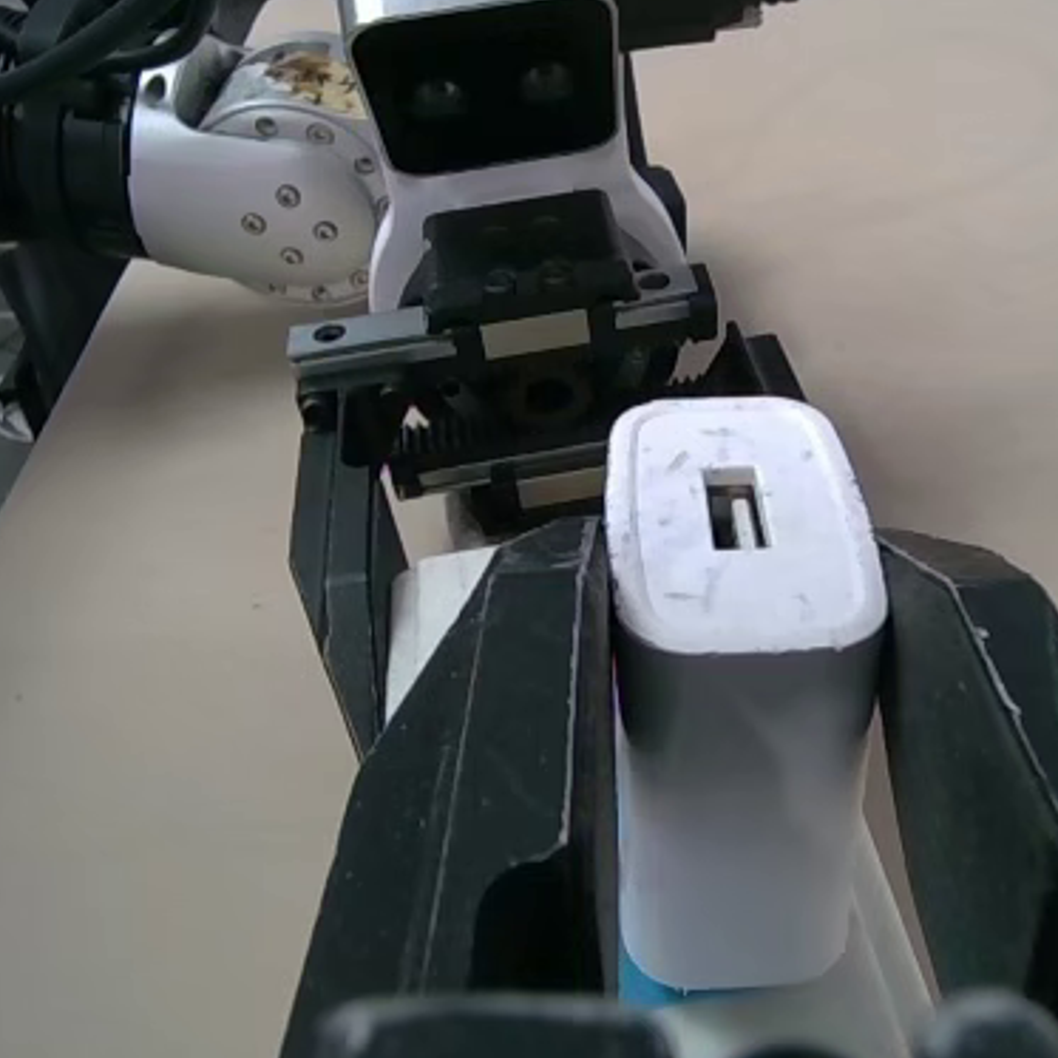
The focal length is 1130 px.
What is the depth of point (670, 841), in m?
0.099
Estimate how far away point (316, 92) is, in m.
0.281
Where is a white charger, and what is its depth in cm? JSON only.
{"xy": [736, 622], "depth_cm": 8.8}
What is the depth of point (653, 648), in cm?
8.6
